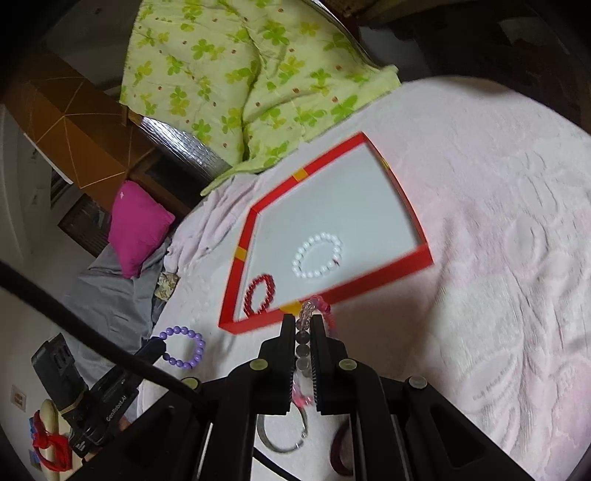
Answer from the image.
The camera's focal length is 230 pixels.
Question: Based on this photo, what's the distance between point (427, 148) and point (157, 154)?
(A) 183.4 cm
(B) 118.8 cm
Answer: (B)

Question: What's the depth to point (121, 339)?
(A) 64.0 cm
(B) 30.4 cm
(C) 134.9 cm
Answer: (A)

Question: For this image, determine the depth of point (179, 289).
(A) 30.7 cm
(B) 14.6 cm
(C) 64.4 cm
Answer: (C)

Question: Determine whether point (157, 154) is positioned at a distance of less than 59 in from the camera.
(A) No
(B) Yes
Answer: (B)

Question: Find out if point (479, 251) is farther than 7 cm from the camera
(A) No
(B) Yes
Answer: (B)

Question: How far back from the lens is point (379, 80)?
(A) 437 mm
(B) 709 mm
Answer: (A)

